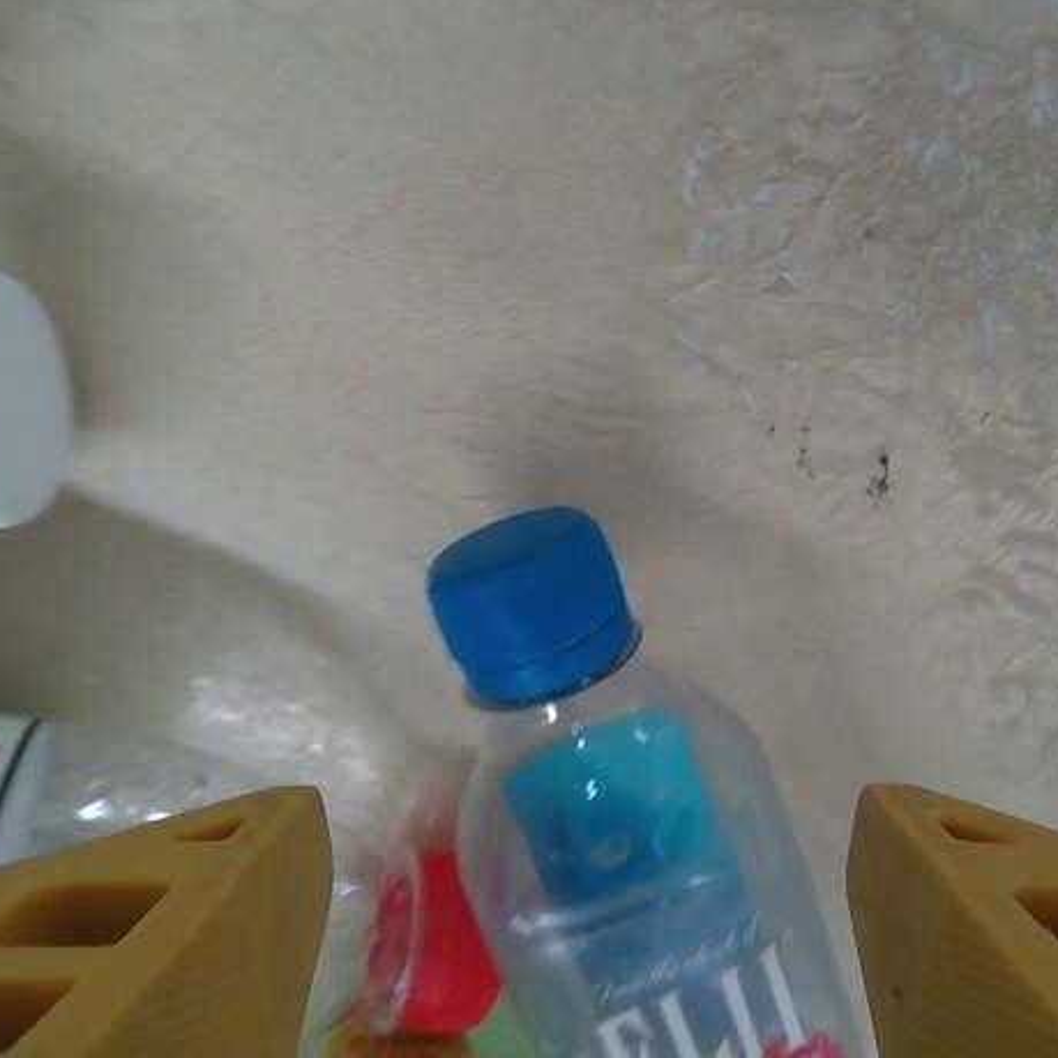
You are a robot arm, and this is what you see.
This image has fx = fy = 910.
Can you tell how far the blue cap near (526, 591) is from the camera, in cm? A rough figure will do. 14cm.
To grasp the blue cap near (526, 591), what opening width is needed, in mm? 29mm.
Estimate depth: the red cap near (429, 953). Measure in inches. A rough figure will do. 7in.
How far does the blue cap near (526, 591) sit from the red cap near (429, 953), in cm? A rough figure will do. 8cm.
